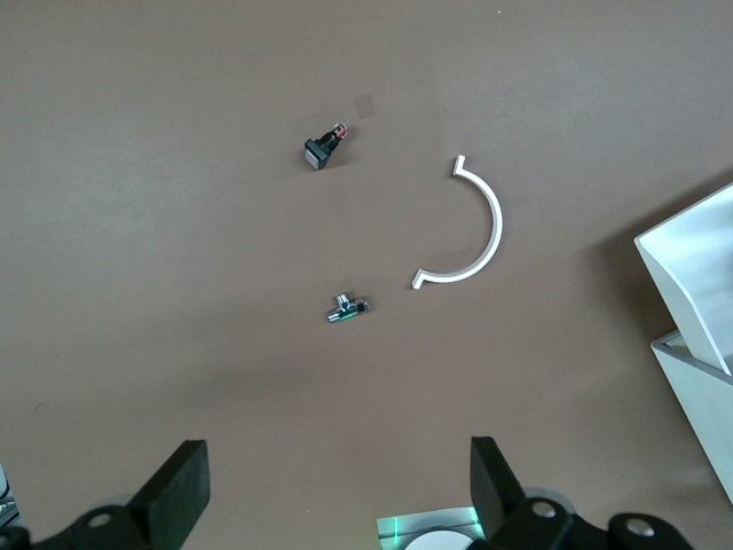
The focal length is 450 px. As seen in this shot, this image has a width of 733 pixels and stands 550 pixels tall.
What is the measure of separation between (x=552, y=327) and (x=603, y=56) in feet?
1.241

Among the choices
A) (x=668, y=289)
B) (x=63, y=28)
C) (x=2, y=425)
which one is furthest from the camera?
(x=2, y=425)

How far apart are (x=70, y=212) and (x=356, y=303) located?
438 mm

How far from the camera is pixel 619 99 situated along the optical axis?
599 mm

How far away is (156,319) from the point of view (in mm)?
668

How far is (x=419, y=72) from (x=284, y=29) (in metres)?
0.190

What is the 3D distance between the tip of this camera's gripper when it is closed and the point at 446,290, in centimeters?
50.4

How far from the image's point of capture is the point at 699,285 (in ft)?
1.940

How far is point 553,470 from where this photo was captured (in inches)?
27.60

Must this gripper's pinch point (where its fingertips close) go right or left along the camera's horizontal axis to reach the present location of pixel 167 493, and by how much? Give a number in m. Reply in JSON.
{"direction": "left", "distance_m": 0.044}

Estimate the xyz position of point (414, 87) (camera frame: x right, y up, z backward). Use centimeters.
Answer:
(6.0, 26.2, -60.2)

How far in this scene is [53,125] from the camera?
0.619 m

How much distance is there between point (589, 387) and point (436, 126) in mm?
453

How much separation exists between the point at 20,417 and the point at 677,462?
3.432 ft

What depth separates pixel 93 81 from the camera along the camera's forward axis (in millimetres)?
607

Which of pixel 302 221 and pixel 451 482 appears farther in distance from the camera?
pixel 451 482

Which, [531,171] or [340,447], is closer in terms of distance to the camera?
[531,171]

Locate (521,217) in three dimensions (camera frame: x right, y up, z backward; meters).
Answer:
(0.216, 0.090, -0.630)

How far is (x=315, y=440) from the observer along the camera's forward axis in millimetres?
699

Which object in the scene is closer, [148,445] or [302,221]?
[302,221]

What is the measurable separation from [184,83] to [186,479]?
0.611 m

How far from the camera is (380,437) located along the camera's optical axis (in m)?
0.696

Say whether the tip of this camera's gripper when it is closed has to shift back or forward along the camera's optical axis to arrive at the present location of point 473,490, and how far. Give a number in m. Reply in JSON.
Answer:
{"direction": "back", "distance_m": 0.020}

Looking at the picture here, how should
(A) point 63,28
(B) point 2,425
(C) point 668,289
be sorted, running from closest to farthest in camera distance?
(C) point 668,289
(A) point 63,28
(B) point 2,425

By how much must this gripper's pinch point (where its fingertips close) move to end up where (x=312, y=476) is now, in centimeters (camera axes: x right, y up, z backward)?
(-8.3, -25.3, -54.6)

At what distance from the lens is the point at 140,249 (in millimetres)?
649

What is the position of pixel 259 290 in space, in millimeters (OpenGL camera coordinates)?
(-164, -15, -657)
